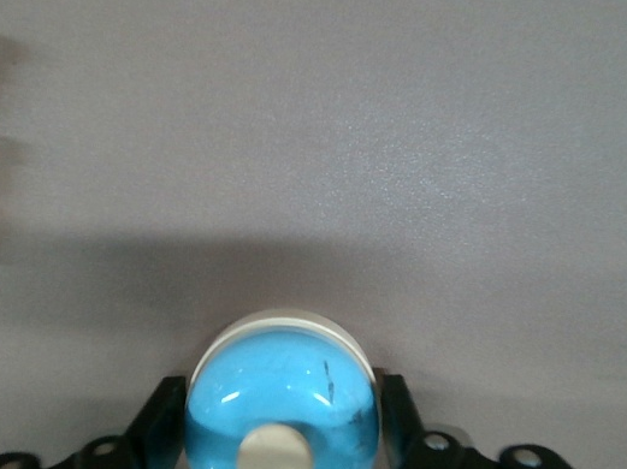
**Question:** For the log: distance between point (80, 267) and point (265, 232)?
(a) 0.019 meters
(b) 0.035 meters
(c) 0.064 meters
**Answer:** c

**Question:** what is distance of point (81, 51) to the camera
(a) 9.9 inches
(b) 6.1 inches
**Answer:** b

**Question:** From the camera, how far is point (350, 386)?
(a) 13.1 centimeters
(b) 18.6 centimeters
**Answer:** a

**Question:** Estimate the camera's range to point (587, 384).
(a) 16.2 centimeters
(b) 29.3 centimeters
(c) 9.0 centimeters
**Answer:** a

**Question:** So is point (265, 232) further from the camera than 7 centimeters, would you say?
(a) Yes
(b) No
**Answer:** a

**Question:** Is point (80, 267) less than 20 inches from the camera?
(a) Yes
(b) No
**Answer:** a

